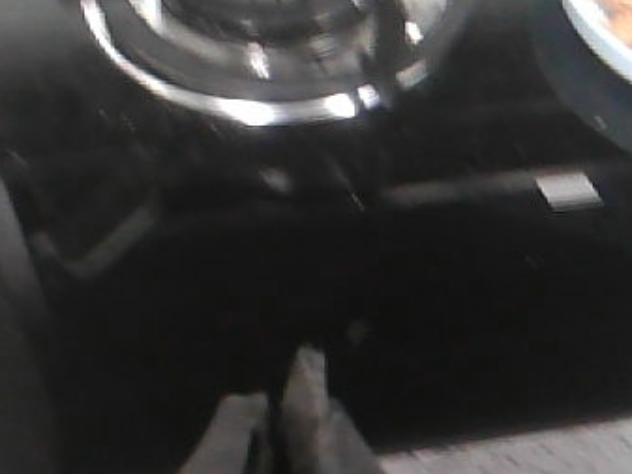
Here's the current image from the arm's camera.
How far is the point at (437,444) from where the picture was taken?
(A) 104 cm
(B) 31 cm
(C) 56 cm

B

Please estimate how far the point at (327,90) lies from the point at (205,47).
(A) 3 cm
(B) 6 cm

B

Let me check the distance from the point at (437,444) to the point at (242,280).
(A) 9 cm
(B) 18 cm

A

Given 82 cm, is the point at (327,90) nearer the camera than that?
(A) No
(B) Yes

B

